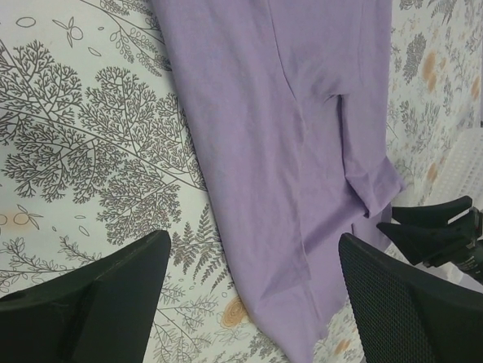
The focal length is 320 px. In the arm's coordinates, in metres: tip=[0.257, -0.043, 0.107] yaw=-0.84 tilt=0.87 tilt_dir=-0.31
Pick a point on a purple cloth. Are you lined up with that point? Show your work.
Purple cloth: pixel (281, 79)
Where the gripper would land if lowered vertically: (149, 179)
Error right in the picture ≈ 0.110 m
Error up in the picture ≈ 0.053 m
Picture right, in the arm's axes = (cos(yaw), sin(yaw)) = (cos(-0.84), sin(-0.84)) = (0.667, -0.745)
Picture up, in the arm's axes = (-sin(yaw), cos(yaw)) = (0.745, 0.667)
Move = error right · picture right + error up · picture up = 0.110 · (0.667, -0.745) + 0.053 · (0.745, 0.667) = (0.113, -0.047) m
Goal = tip + move = (0.257, -0.043) + (0.113, -0.047) = (0.370, -0.090) m
Length of the move = √(0.113² + (-0.047)²) = 0.122 m
Lined up (within 0.02 m)? 0.122 ≥ 0.02, so no
